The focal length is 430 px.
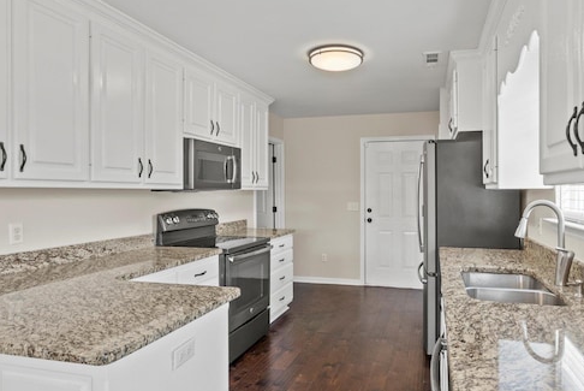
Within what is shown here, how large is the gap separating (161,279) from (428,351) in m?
2.14

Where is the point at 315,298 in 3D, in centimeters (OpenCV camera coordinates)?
(28, 123, 516)

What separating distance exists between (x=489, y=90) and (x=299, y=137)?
3721 mm

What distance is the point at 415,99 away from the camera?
4.85 meters

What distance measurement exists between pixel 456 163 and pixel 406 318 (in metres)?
1.87

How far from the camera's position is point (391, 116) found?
5.73 m

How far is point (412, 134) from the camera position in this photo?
565 centimetres

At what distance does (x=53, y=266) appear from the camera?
242 cm

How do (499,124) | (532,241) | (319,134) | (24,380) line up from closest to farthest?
(24,380)
(499,124)
(532,241)
(319,134)

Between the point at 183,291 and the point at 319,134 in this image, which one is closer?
the point at 183,291

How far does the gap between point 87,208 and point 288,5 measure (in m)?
1.75

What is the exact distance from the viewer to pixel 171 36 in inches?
116

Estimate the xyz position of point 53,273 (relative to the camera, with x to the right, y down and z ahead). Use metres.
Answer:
(-1.19, 0.39, 2.20)

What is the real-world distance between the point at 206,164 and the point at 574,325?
278cm

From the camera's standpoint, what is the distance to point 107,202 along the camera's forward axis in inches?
116

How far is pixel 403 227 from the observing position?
568cm

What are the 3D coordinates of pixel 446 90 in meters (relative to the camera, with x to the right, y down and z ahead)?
(1.55, -1.05, 4.29)

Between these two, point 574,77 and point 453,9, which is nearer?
point 574,77

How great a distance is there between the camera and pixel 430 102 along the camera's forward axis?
5050 millimetres

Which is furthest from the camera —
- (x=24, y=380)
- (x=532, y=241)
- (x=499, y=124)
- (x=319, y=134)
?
(x=319, y=134)

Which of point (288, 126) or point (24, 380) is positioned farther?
point (288, 126)

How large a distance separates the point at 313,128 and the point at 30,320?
16.3ft

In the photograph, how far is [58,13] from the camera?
7.24 feet
